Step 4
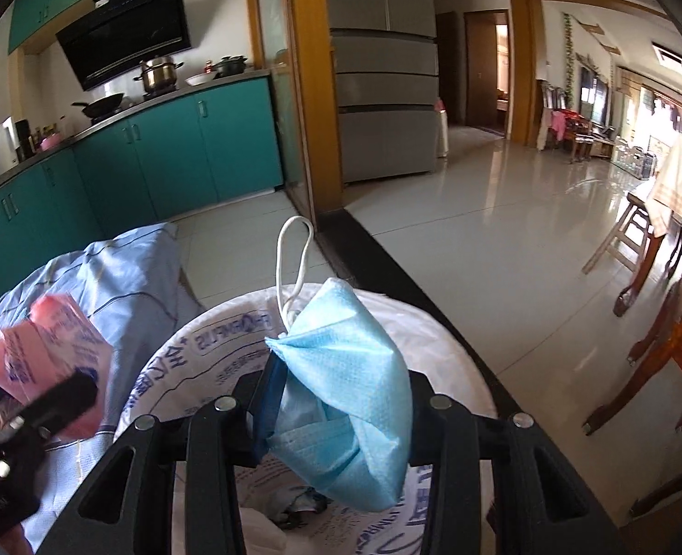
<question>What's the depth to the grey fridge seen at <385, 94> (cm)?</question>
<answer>139</answer>
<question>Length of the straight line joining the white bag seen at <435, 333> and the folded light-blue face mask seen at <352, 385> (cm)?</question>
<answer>15</answer>
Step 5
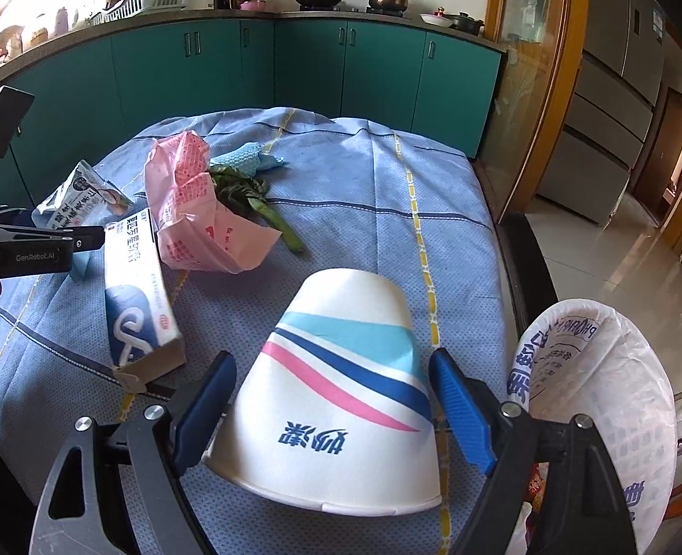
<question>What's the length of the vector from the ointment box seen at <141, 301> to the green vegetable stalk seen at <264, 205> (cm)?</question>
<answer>11</answer>
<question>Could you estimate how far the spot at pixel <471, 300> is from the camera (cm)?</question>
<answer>17</answer>
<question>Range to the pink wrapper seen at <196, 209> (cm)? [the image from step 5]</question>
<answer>11</answer>
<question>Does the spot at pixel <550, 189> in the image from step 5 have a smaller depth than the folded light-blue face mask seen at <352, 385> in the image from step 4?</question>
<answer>no</answer>
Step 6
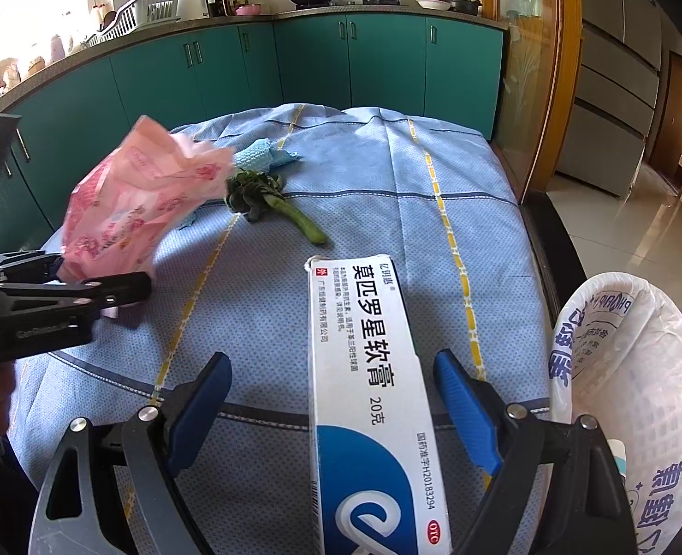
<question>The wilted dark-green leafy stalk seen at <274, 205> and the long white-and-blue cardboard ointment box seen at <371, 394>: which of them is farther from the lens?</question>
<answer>wilted dark-green leafy stalk</answer>
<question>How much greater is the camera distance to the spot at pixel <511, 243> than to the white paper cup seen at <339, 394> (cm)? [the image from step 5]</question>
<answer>93</answer>
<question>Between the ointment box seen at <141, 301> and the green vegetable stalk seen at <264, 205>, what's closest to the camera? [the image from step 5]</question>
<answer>ointment box</answer>
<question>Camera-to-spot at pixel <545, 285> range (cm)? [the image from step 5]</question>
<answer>88</answer>
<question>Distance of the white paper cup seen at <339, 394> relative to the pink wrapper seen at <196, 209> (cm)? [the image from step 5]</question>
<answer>9</answer>
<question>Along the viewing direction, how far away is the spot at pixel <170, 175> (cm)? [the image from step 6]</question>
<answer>13</answer>
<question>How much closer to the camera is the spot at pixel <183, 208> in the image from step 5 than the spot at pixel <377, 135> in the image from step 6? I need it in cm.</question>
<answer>18</answer>
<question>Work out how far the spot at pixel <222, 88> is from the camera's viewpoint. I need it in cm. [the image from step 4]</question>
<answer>121</answer>
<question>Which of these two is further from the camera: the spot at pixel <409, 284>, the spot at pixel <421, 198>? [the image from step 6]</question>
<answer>spot at pixel <421, 198></answer>
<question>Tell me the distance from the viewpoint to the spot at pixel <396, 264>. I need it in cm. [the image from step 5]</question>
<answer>18</answer>
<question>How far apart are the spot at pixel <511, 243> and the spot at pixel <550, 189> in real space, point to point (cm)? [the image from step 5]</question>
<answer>68</answer>
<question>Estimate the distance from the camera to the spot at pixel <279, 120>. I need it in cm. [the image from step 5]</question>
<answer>33</answer>
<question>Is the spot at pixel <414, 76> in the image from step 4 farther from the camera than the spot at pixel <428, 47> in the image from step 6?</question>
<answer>yes</answer>
